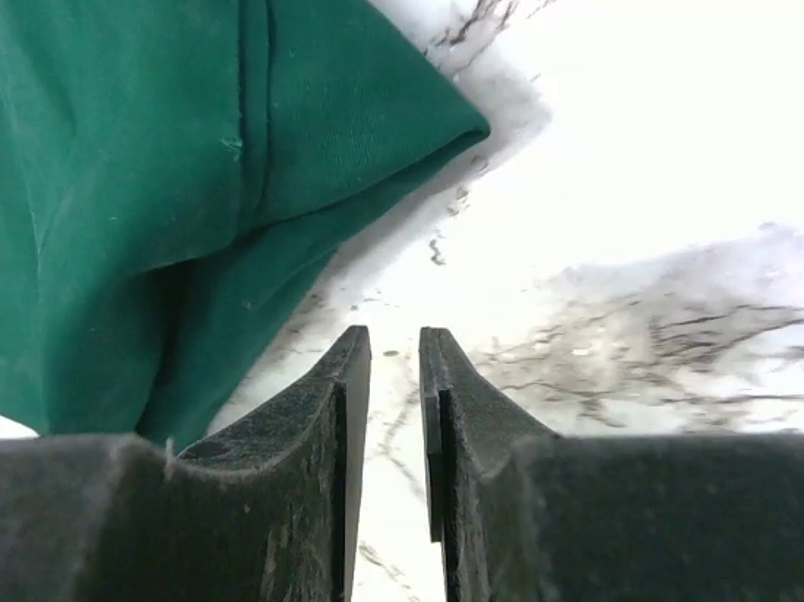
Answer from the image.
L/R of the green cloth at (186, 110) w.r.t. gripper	left
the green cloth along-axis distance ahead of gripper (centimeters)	4.9
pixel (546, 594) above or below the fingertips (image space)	below
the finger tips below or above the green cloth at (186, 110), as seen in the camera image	below
